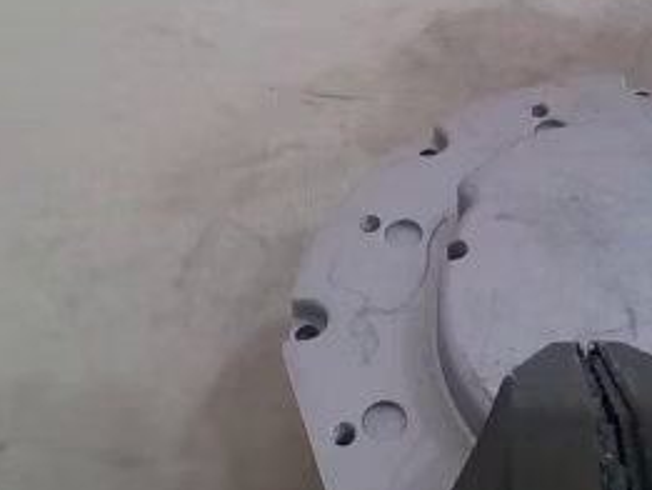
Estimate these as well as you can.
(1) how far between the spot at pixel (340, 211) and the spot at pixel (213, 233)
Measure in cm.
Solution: 4.5
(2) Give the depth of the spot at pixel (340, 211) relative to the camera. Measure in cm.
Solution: 14.0
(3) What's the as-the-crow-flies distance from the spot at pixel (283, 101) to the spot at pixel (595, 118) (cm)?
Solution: 8.3
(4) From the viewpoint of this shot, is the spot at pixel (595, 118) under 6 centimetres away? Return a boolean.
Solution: false
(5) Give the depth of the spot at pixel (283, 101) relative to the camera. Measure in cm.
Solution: 20.5
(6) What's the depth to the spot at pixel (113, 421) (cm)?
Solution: 15.2
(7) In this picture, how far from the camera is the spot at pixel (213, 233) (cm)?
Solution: 17.9
